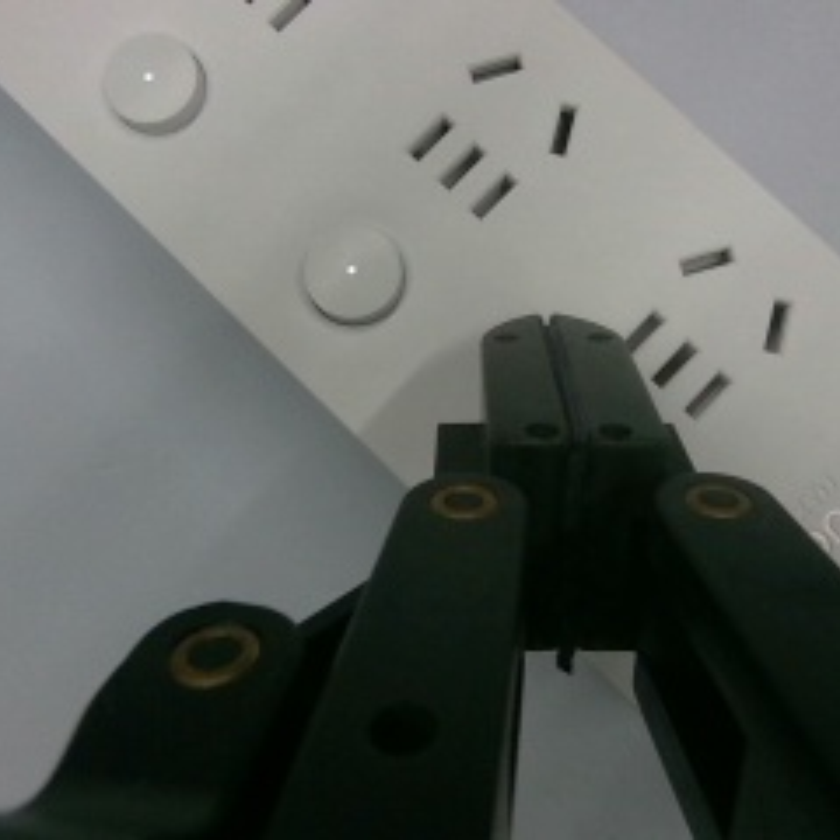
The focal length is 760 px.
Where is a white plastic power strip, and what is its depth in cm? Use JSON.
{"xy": [526, 211], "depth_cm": 11.0}
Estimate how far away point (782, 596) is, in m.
0.063
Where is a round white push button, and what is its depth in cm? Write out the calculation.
Pixel: (351, 274)
Opposite edges: (310, 300), (401, 255)
Size in the image = sqrt((401 - 310)^2 + (300 - 255)^2) = 102 px
Actual size ≈ 1.4 cm
Distance = focal length * actual size / size in the image = 760 * 1.4 / 102 = 10.4 cm
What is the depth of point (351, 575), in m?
0.136
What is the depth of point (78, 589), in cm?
13.7
